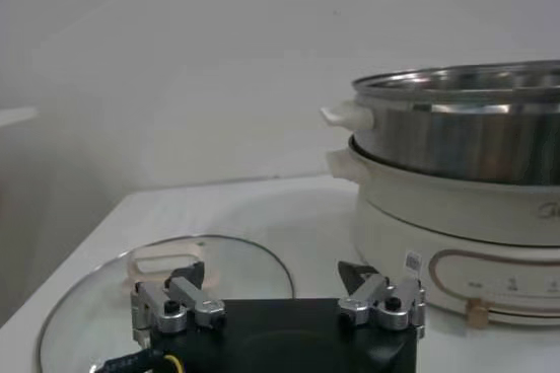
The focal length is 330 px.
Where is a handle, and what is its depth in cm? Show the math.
Pixel: (347, 116)
Endpoints: (323, 116), (372, 116)
Size in the image = 372 - 323 = 49 px
Actual size ≈ 5.0 cm
Depth = focal length * actual size / size in the image = 330 * 5.0 / 49 = 33.7 cm
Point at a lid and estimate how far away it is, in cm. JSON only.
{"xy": [85, 336], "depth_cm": 35.1}
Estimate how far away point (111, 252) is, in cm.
51.0
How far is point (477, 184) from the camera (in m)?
0.264
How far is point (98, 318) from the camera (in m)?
0.372
